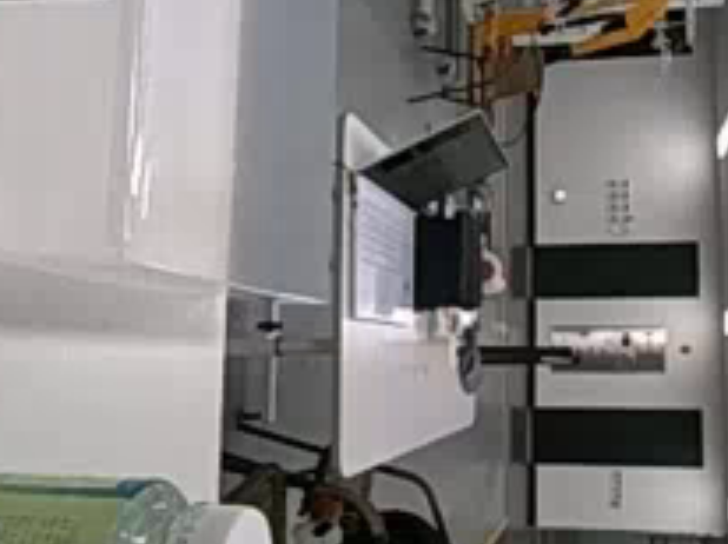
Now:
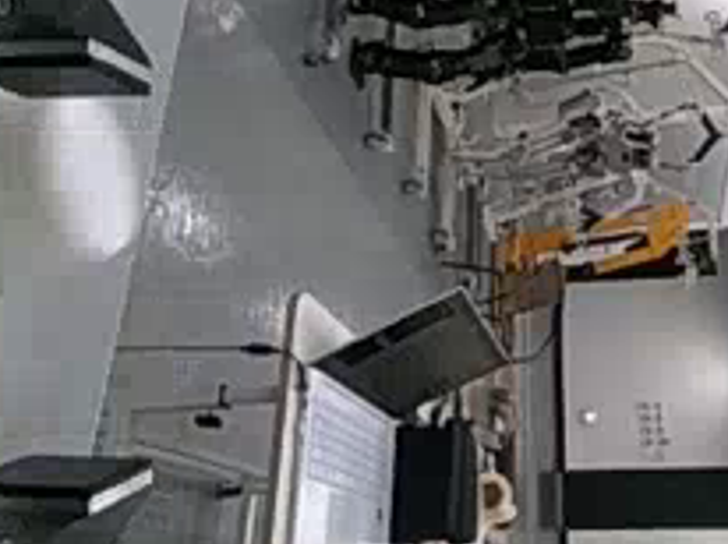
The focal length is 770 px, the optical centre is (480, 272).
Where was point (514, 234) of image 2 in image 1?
[491, 15]
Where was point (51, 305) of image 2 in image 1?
[283, 171]
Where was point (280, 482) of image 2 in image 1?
[343, 264]
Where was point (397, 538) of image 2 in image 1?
[419, 304]
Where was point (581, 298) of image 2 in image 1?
[557, 79]
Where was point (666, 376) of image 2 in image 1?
[635, 156]
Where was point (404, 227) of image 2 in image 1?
[389, 15]
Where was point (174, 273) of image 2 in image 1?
hidden
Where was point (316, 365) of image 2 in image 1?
[362, 173]
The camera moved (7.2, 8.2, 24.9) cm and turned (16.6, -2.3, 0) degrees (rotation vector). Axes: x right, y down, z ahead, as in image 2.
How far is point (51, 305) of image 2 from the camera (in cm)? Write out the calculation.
Match in image 1: (283, 171)
Lens distortion: small
With the camera's turn undone = (283, 171) rotated by (-16.6, 2.3, 0) degrees = (315, 396)
Parallax in x = 315 - 51 = 264 px
Pixels from centre = 315 - 480 = -165 px
Depth = (focal length * move right - pixels from centre * move ahead) / parallax = (770 * 7.2 - (-165) * 24.9) / 264 = (5544 - (-4108.5)) / 264 = 9652.5 / 264 = 36.6 cm
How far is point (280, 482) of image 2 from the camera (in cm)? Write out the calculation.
Match in image 1: (343, 264)
Lens distortion: small
With the camera's turn undone = (343, 264) rotated by (-16.6, 2.3, 0) degrees = (370, 492)
Parallax in x = 370 - 280 = 90 px
Pixels from centre = 370 - 480 = -110 px
Depth = (focal length * move right - pixels from centre * move ahead) / parallax = (770 * 7.2 - (-110) * 24.9) / 90 = (5544 - (-2739)) / 90 = 8283 / 90 = 92.0 cm
